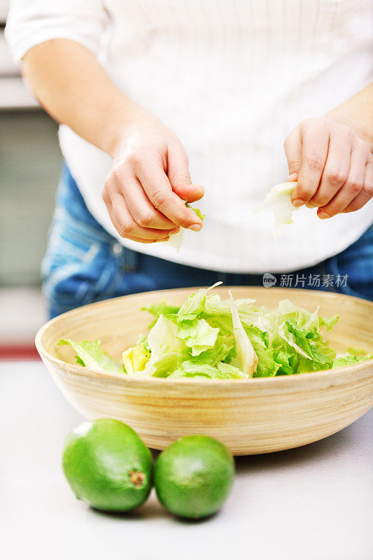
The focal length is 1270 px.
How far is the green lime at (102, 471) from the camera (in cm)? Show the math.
Opposite edges: (108, 419), (108, 512)
Physical size ≈ 6.0 cm
Size in pixels = 512 − 419 = 93 px
Distance from the camera = focal length × physical size ÷ size in pixels = 1270 × 6.0 ÷ 93 = 81.9 cm
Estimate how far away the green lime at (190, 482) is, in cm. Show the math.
Opposite edges: (194, 435), (194, 519)
Physical size ≈ 5.4 cm
Size in pixels = 519 − 435 = 84 px
Distance from the camera = focal length × physical size ÷ size in pixels = 1270 × 5.4 ÷ 84 = 81.6 cm
